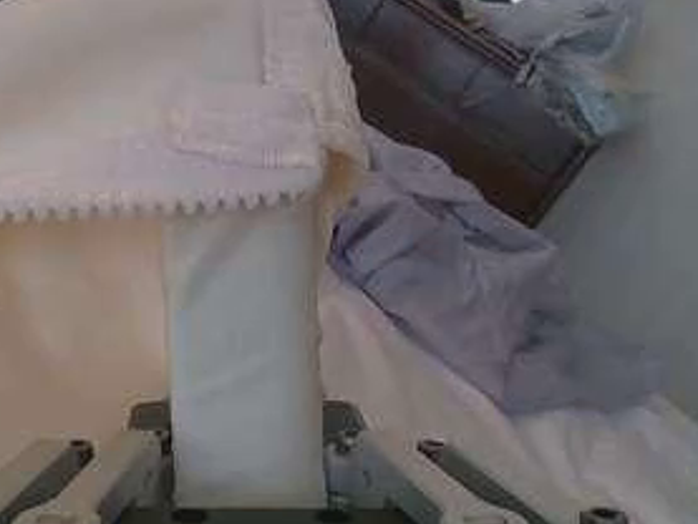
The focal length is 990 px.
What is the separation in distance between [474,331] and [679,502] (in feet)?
0.903

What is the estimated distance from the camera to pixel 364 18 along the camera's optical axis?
2918 millimetres

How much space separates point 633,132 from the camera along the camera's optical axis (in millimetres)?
3206

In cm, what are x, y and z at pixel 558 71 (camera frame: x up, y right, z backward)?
(52.7, 56.4, -280.7)

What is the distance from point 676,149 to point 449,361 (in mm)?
2443

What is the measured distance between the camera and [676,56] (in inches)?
123.96

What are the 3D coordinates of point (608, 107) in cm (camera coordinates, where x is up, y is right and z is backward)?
(42.4, 69.0, -279.2)

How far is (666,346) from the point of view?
3.249 metres

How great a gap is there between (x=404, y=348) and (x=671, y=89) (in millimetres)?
2509

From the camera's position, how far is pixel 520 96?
283.7cm

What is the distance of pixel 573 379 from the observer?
1.147 m

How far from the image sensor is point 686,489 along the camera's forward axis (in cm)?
115.2

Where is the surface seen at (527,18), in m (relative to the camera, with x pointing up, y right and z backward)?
(0.692, 0.497, -2.869)

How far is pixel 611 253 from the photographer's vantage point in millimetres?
3268

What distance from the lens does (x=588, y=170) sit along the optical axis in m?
3.248
